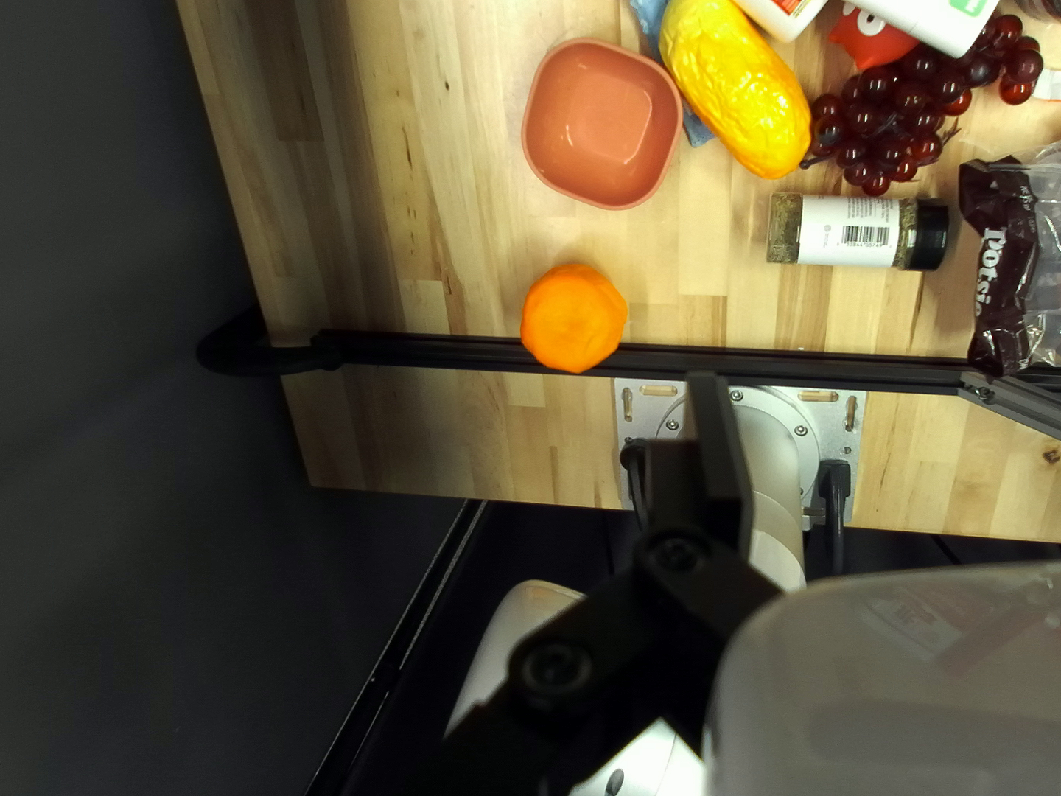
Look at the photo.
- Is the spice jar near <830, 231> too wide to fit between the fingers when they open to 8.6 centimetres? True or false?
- False.
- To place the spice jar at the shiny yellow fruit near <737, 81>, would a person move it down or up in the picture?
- Up.
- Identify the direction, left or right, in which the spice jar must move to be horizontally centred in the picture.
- Left.
